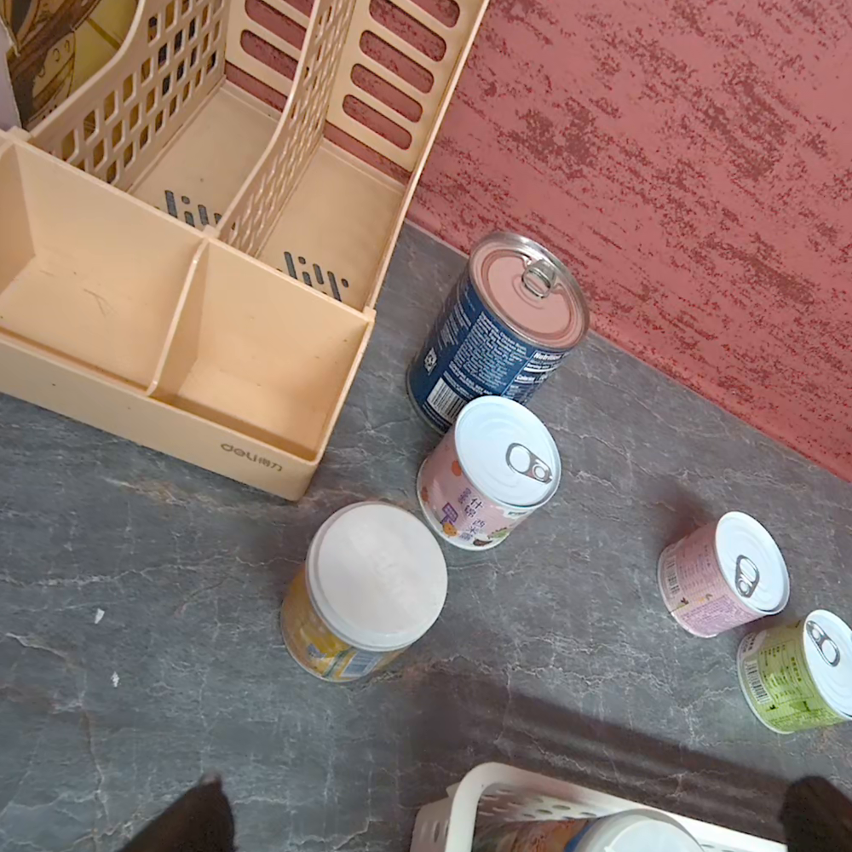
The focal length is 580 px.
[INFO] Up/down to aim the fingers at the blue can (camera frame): up
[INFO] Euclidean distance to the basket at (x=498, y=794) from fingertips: 6.5 in
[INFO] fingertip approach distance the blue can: 10.8 in
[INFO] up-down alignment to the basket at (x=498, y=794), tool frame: down 5.2 in
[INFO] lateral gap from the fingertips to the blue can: right 0.1 in
